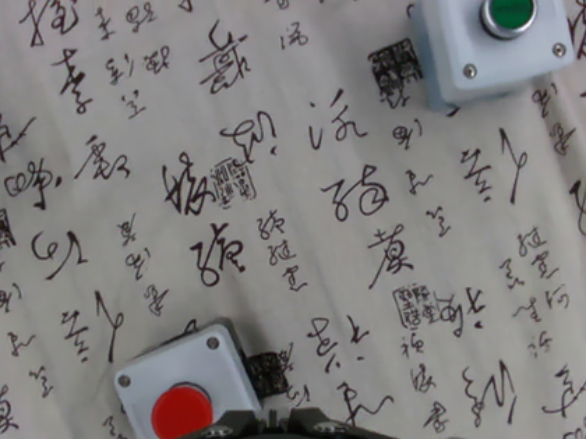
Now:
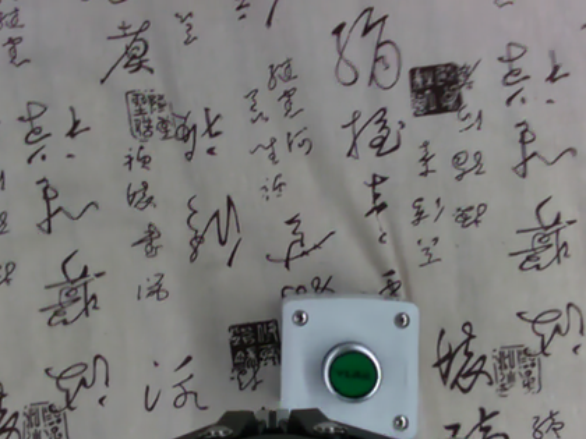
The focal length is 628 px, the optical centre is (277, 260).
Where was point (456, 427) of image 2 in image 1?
out of view
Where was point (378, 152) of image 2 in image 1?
out of view
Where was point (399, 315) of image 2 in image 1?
out of view
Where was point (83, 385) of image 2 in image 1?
[254, 138]
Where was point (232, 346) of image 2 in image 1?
[376, 70]
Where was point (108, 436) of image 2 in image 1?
[287, 178]
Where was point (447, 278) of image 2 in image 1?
out of view
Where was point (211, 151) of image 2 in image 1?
out of view
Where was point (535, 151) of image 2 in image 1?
out of view
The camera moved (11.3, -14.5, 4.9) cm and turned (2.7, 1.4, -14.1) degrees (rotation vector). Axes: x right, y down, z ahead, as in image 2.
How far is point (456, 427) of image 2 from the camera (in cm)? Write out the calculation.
Match in image 1: out of view, so can't triangulate
Estimated depth ≈ 39.4 cm
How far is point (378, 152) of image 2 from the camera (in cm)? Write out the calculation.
Match in image 1: out of view, so can't triangulate
Estimated depth ≈ 39.2 cm
